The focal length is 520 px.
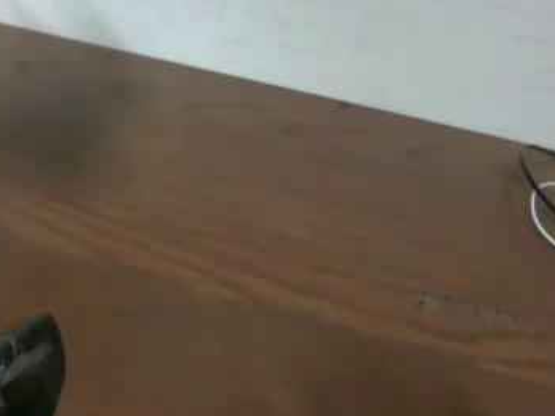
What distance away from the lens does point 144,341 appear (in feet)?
1.000

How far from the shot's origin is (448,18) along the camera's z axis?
534mm

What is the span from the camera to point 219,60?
632 millimetres

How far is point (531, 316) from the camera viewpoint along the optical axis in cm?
35.2

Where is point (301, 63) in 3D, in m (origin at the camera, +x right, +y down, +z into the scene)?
(0.029, -0.171, 0.605)

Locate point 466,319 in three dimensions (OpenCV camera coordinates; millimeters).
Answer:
(127, 74, 343)

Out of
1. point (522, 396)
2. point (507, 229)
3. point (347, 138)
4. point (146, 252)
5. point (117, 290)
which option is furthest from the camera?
point (347, 138)

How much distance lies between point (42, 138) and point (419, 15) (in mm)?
396

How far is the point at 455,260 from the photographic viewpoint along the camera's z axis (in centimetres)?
39.3

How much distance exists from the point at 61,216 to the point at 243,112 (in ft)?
0.776

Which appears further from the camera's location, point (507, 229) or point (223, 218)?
point (507, 229)

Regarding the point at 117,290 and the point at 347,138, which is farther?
the point at 347,138

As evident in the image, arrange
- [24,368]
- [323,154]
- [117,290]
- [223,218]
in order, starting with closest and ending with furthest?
[24,368] < [117,290] < [223,218] < [323,154]

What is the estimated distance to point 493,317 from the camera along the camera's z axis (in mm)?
347

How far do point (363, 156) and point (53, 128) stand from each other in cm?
29.2

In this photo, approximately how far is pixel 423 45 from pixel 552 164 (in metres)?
0.192

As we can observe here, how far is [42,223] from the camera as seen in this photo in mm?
378

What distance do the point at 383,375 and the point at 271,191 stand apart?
19.0 cm

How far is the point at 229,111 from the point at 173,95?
0.068m

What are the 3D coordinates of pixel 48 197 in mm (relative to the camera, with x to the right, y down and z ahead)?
(-171, -8, 402)

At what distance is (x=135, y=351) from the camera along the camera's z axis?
0.982ft

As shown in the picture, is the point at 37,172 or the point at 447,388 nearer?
the point at 447,388

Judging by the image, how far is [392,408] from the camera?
285mm
